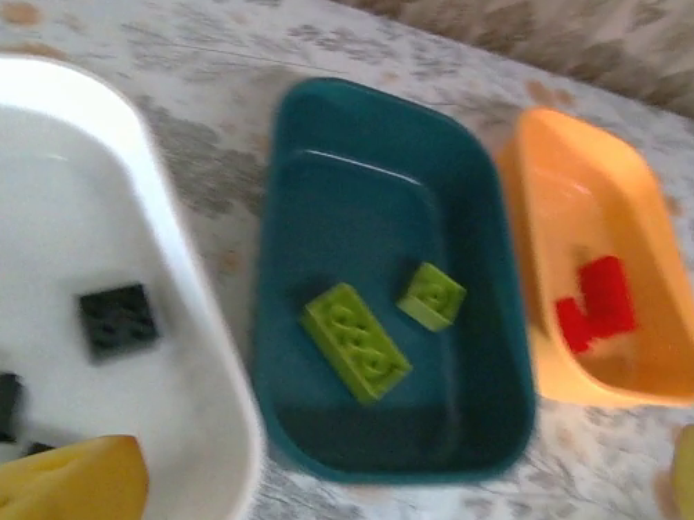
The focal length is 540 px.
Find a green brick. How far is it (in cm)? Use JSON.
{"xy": [339, 321], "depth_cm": 32.4}
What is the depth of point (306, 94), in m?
0.333
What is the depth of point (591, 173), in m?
0.513
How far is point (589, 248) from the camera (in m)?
0.496
